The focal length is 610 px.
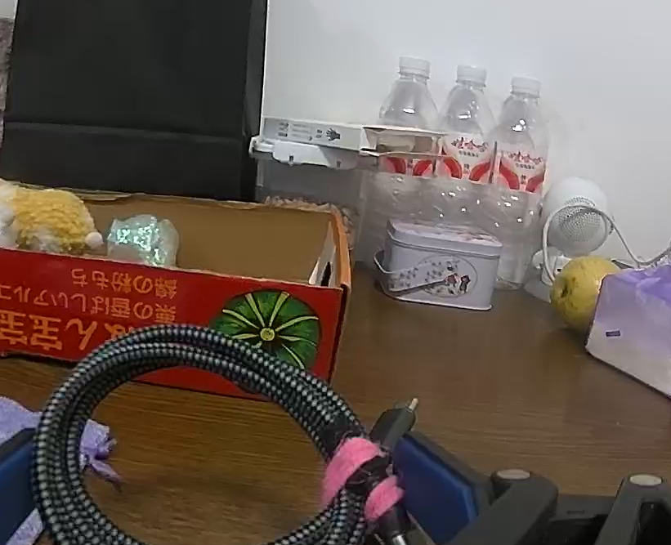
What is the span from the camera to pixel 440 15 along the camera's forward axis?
24.23 inches

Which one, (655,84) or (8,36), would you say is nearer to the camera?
(8,36)

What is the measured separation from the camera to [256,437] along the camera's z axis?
290mm

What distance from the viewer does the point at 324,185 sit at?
21.83 inches

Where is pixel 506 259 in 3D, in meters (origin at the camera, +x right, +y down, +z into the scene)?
(0.184, -0.015, 0.634)

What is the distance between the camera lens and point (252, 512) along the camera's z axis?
23.3cm

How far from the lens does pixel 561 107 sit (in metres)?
0.637

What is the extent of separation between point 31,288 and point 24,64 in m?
0.340

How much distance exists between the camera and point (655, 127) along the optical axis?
2.097 feet

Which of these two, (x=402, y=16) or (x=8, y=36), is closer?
(x=8, y=36)

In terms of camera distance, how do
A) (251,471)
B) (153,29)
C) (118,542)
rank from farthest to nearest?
(153,29)
(251,471)
(118,542)

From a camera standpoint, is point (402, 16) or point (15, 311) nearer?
point (15, 311)

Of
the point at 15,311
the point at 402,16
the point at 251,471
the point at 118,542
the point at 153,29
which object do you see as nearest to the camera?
the point at 118,542

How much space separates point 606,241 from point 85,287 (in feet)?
1.774

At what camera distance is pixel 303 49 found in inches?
24.63

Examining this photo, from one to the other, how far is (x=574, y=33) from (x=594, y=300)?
12.60 inches

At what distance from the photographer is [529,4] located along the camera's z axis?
610 mm

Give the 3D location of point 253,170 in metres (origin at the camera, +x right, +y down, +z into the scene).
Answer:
(-0.075, -0.096, 0.559)

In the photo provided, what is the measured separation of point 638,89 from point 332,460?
659 millimetres

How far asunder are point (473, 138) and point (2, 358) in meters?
0.478

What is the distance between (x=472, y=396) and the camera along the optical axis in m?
0.373

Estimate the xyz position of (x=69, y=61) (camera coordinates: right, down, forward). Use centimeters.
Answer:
(-25.1, -20.9, 52.3)

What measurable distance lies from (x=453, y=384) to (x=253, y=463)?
16.7 centimetres
